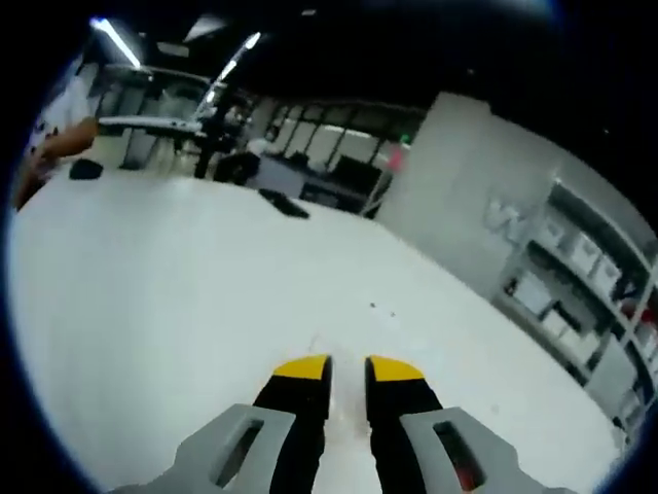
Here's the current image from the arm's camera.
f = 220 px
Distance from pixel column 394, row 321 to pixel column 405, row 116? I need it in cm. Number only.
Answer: 382.4
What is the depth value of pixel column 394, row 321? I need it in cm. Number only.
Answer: 29.3
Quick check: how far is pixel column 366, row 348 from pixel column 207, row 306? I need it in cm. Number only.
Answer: 16.6
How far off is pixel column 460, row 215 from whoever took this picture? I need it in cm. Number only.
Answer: 218.1
